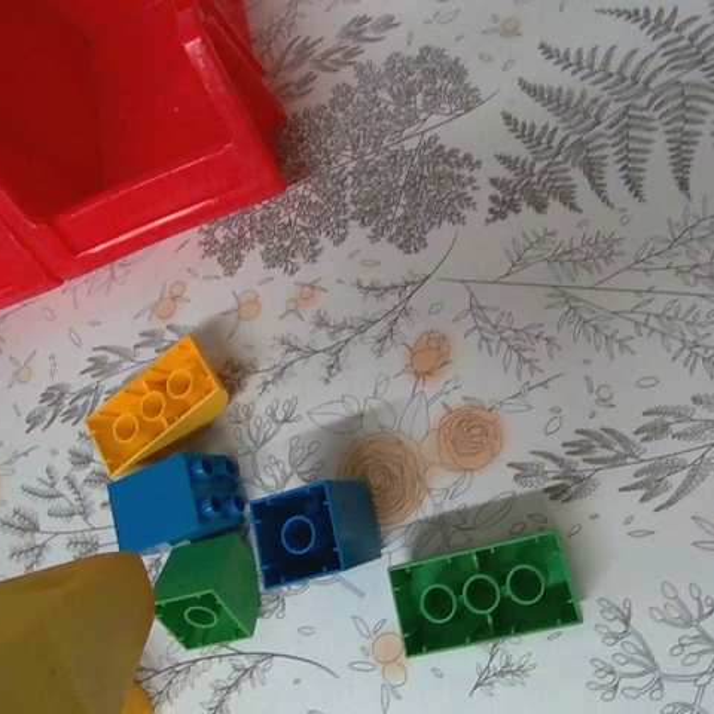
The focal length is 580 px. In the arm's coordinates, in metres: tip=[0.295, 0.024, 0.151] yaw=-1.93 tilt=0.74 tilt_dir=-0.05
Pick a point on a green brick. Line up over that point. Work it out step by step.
Green brick: at (509, 588)
Spot straight below the gripper: (527, 538)
Gap right in the image ≈ -0.007 m
Gap up in the image ≈ -0.016 m
Image right, in the arm's axes = (cos(yaw), sin(yaw)) = (cos(-1.93), sin(-1.93)) = (-0.352, -0.936)
Image up, in the arm's axes = (-sin(yaw), cos(yaw)) = (0.936, -0.352)
Move = gap right × image right + gap up × image up = -0.007 × (-0.352, -0.936) + (-0.016) × (0.936, -0.352) = (-0.013, 0.012) m
Goal = tip + move = (0.295, 0.024) + (-0.013, 0.012) = (0.282, 0.036) m
Length of the move = √((-0.013)² + 0.012²) = 0.018 m
Lined up before the move (within 0.02 m)? 0.018 < 0.02, so yes
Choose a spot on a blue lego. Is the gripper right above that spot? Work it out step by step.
Blue lego: at (317, 528)
Spot straight below the gripper: (527, 538)
Gap right in the image ≈ -0.070 m
Gap up in the image ≈ 0.005 m
Image right, in the arm's axes = (cos(yaw), sin(yaw)) = (cos(-1.93), sin(-1.93)) = (-0.352, -0.936)
Image up, in the arm's axes = (-sin(yaw), cos(yaw)) = (0.936, -0.352)
Move = gap right × image right + gap up × image up = -0.070 × (-0.352, -0.936) + 0.005 × (0.936, -0.352) = (0.029, 0.064) m
Goal = tip + move = (0.295, 0.024) + (0.029, 0.064) = (0.324, 0.088) m
Length of the move = √(0.029² + 0.064²) = 0.070 m
Lined up (within 0.02 m)? 0.070 ≥ 0.02, so no
